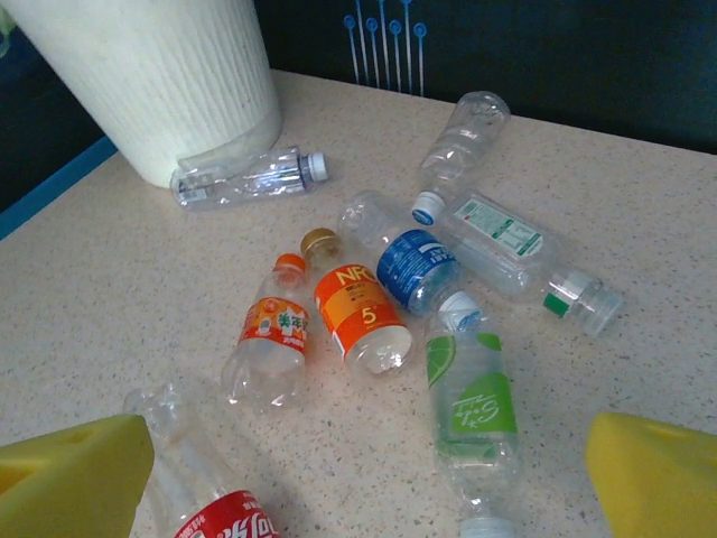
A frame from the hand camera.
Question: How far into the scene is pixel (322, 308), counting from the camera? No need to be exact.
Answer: Roughly 15 in.

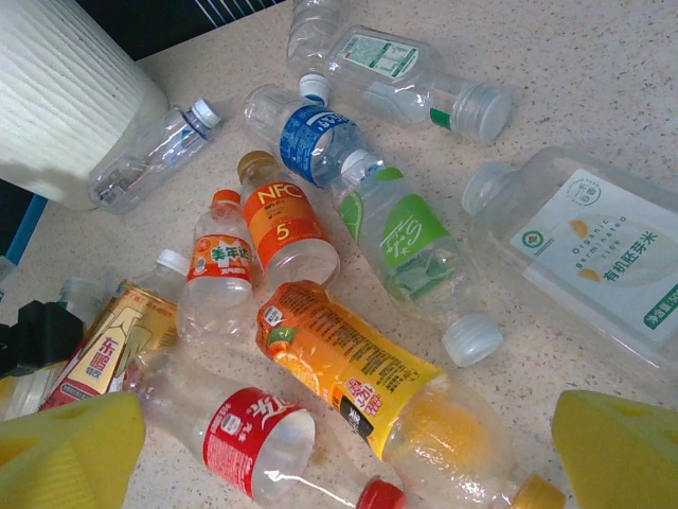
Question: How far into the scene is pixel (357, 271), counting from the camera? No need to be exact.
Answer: Roughly 13 in.

